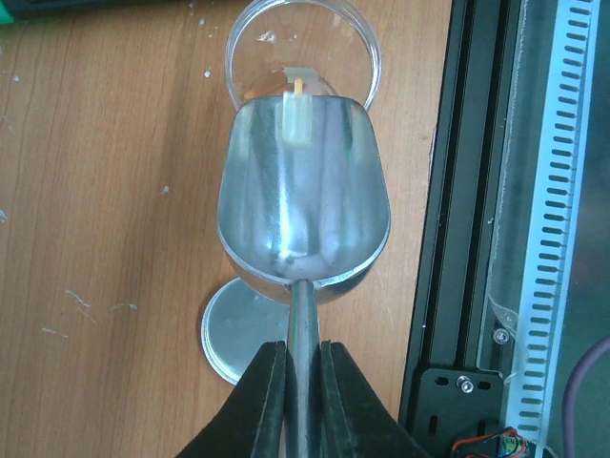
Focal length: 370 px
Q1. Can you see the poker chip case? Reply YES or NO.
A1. NO.

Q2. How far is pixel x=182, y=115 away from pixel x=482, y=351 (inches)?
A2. 12.0

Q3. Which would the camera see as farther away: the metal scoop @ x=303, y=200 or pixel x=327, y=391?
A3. metal scoop @ x=303, y=200

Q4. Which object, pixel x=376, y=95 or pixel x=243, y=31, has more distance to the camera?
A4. pixel x=376, y=95

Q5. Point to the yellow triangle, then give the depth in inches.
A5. Yellow triangle not found.

